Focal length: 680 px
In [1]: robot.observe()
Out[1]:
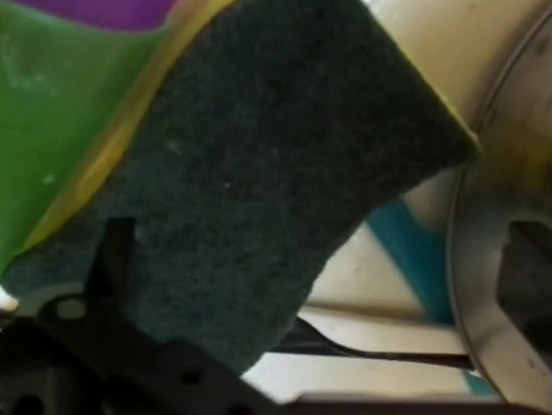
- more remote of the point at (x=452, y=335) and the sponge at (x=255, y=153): point at (x=452, y=335)
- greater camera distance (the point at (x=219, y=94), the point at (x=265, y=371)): point at (x=265, y=371)
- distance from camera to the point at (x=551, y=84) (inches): 7
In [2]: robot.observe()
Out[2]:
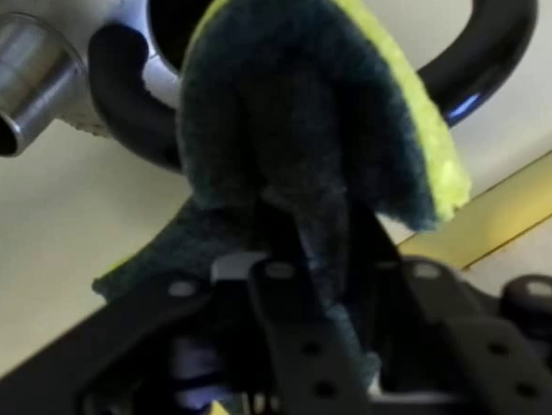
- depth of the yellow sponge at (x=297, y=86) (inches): 6
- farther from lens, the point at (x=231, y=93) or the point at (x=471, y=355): point at (x=231, y=93)
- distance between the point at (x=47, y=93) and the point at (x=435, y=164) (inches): 6
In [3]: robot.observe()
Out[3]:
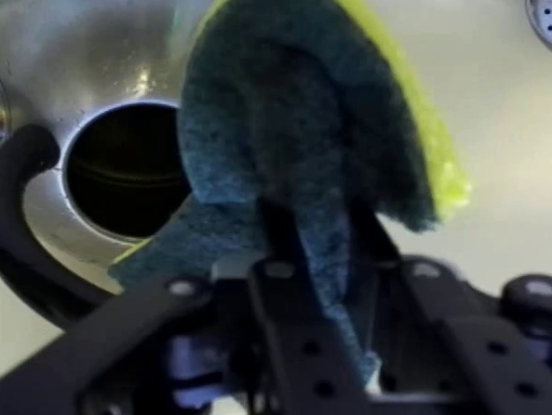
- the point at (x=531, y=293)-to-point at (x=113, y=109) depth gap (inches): 6
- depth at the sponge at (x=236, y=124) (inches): 6
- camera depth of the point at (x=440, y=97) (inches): 17
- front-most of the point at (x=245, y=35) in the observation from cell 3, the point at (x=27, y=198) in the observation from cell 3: point at (x=245, y=35) in the observation from cell 3
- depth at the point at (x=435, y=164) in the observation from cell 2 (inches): 6
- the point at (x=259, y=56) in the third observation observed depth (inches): 6
